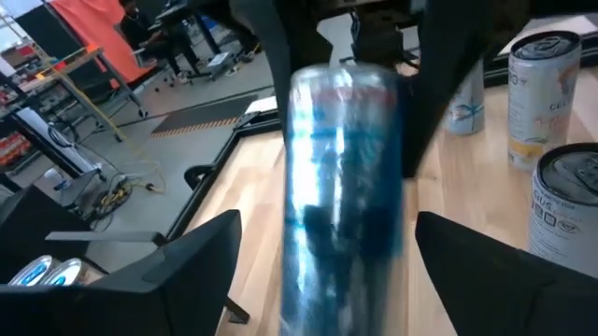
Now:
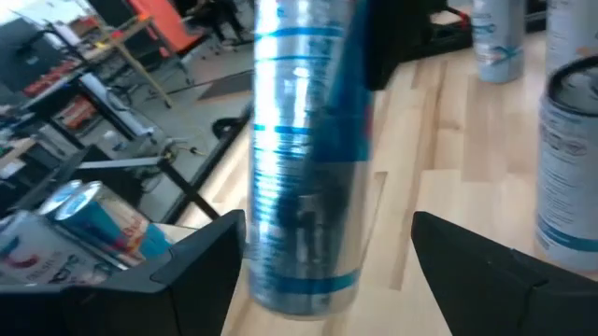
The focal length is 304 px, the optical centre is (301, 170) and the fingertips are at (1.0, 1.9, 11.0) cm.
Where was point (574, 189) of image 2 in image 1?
[566, 257]
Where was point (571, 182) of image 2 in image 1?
[563, 252]
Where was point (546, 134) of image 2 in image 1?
[540, 211]
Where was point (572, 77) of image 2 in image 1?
[555, 163]
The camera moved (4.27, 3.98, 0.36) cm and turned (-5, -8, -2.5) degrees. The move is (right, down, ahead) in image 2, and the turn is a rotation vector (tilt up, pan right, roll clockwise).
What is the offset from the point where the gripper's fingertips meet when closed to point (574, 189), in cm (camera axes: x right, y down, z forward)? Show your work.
Match in image 1: (566, 257)
Lens distortion: small
Corrected for the turn = (566, 257) rotated by (5, 8, 2.5) degrees = (639, 253)
Parallax in x = 639 - 574 = 65 px
Pixels from centre = 639 - 301 = 338 px
Depth = (focal length · move right - pixels from centre · move ahead) / parallax = (304 · 4.27 - 338 · 0.36) / 65 = (1298.08 - 121.68) / 65 = 1176.4 / 65 = 18.1 cm
Right of the camera ≈ 16.5 cm
Down from the camera ≈ 1.1 cm
Offset = (right, down, depth) - fingertips = (16.5, 1.1, 18.1) - (1.0, 1.9, 11.0) = (15.5, -0.8, 7.1) cm
Between the fingers? no
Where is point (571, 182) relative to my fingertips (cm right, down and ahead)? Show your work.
Match in image 1: (563, 252)
Lens distortion: small
Corrected for the turn = (563, 252) rotated by (5, 8, 2.5) degrees = (636, 247)
Parallax in x = 636 - 571 = 65 px
Pixels from centre = 636 - 301 = 335 px
Depth = (focal length · move right - pixels from centre · move ahead) / parallax = (304 · 4.27 - 335 · 0.36) / 65 = (1298.08 - 120.6) / 65 = 1177.48 / 65 = 18.1 cm
Right of the camera ≈ 16.3 cm
Down from the camera ≈ 0.7 cm
Offset = (right, down, depth) - fingertips = (16.3, 0.7, 18.1) - (1.0, 1.9, 11.0) = (15.3, -1.2, 7.1) cm
Between the fingers? no
